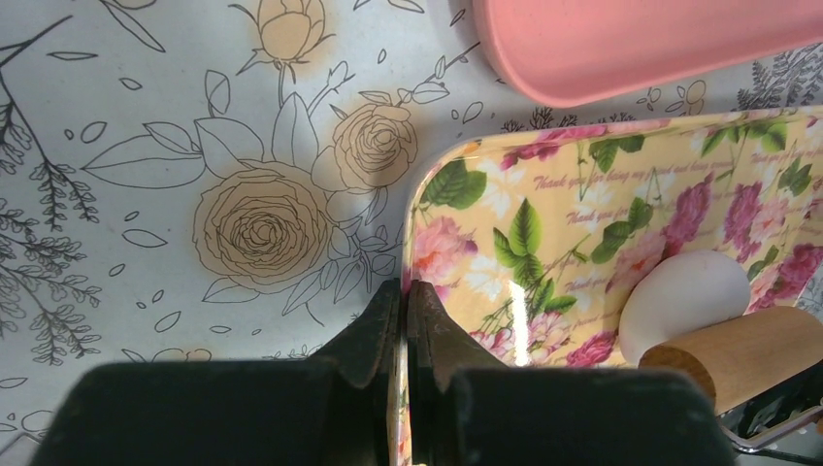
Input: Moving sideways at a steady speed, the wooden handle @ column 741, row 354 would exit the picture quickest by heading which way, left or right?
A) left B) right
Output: B
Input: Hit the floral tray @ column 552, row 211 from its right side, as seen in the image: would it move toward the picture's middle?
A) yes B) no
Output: A
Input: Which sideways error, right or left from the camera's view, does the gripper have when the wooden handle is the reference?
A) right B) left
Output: B
